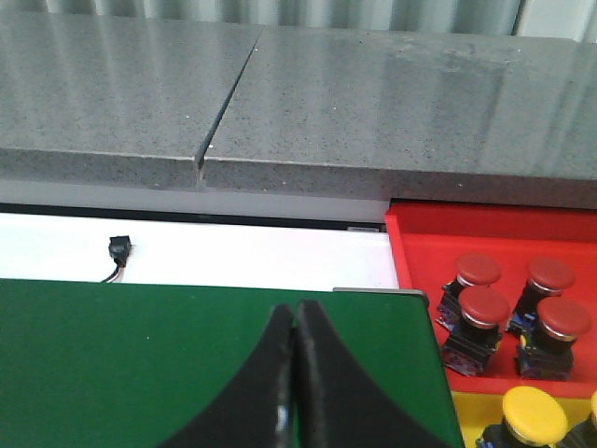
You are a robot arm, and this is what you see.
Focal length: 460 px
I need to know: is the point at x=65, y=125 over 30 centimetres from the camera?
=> yes
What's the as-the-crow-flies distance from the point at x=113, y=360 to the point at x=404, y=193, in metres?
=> Roughly 0.338 metres in a straight line.
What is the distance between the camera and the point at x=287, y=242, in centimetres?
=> It's roughly 53.8 centimetres from the lens.
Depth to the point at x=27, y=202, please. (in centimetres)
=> The camera is 56.9 centimetres from the point at x=27, y=202.
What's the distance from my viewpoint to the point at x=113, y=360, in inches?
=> Estimated at 12.5 inches.
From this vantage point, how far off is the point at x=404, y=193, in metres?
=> Depth: 0.514 metres.
